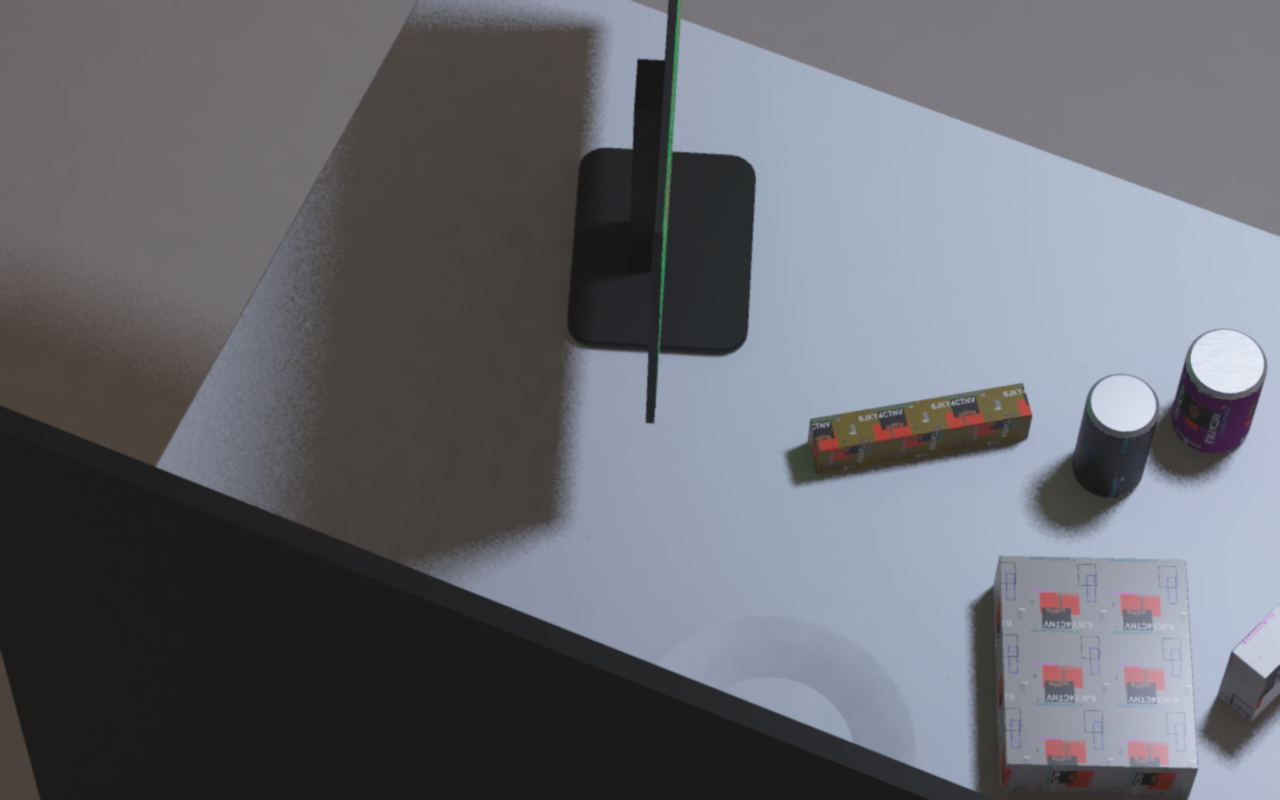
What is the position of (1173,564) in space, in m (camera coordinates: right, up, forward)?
(0.477, -0.147, 3.629)

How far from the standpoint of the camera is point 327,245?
3.848 meters

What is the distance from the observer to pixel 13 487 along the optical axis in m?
3.226

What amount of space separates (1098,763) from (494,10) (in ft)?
3.266

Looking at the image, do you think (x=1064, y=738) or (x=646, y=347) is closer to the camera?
(x=1064, y=738)

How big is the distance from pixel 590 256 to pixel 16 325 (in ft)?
3.775

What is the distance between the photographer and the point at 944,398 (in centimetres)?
372.7

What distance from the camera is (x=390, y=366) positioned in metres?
3.784

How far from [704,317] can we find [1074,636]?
48.2cm

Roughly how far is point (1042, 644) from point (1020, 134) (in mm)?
1441

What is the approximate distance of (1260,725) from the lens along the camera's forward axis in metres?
3.617

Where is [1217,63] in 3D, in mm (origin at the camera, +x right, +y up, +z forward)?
(709, 413, 4977)

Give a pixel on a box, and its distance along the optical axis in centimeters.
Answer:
(1094,676), 357.3 centimeters

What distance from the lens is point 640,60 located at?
3.622 metres

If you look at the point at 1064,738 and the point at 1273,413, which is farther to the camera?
the point at 1273,413

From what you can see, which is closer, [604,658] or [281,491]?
[604,658]

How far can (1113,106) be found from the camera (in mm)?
4942

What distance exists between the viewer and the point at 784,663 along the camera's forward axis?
3.629 metres
